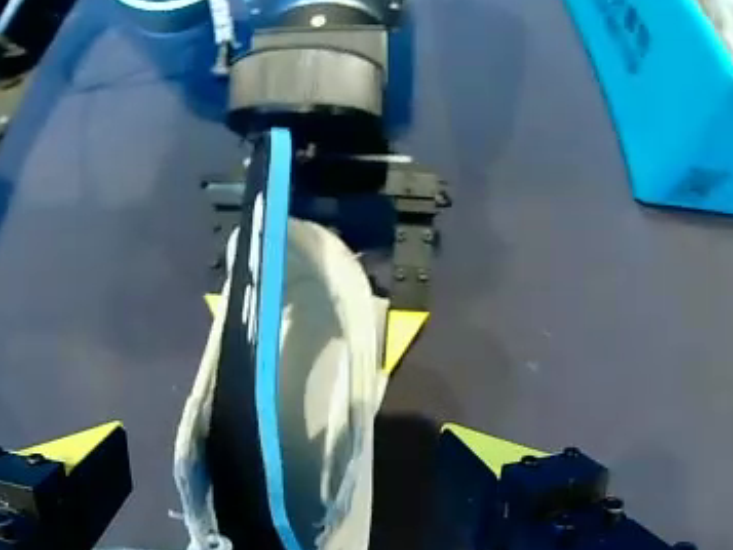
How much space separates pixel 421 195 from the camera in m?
0.214

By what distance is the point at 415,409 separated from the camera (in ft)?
0.819

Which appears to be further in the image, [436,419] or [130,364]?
[130,364]

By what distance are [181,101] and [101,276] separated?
173 mm

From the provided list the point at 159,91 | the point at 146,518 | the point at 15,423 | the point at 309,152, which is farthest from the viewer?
the point at 159,91

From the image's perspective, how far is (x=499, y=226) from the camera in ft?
0.925

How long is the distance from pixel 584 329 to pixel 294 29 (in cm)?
24.3

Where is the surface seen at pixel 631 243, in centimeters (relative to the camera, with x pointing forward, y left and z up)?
(27.1, -19.4, 2.2)

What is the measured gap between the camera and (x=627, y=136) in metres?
0.283

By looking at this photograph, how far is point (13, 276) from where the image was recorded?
30.0 cm

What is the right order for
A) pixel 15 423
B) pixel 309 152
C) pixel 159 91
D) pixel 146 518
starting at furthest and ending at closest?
pixel 159 91 → pixel 15 423 → pixel 146 518 → pixel 309 152

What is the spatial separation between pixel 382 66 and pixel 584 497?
16.5 centimetres

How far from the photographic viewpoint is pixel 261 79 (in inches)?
5.92

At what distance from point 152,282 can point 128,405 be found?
9.2 cm

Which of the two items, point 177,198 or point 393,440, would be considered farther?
point 177,198

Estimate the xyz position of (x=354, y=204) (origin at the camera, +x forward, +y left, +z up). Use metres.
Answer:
(0.294, 0.008, 0.048)

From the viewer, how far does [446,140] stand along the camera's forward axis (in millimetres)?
306

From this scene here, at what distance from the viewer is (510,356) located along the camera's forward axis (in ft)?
0.838

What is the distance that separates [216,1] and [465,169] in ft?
0.653

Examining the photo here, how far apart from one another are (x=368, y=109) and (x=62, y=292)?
0.292m

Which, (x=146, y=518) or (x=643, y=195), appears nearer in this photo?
(x=146, y=518)

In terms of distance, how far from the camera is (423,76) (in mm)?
327

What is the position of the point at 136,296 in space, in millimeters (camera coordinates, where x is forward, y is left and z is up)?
(285, 167, -16)
